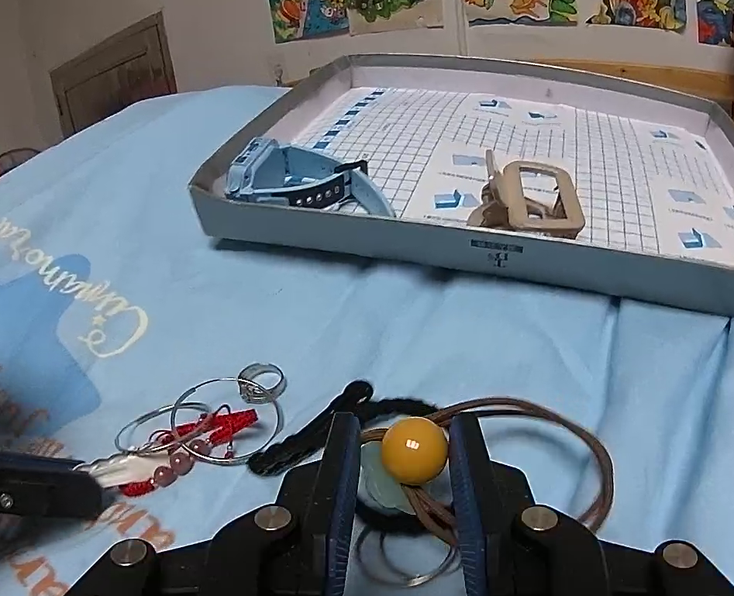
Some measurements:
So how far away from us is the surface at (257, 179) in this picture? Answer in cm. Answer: 27.9 centimetres.
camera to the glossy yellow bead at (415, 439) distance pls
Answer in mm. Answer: 122 millimetres.
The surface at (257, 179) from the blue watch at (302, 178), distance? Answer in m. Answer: 0.028 metres.
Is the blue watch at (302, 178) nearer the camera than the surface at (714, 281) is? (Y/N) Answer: N.
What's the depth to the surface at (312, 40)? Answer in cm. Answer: 117.9 centimetres.
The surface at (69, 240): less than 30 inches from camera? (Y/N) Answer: Y.
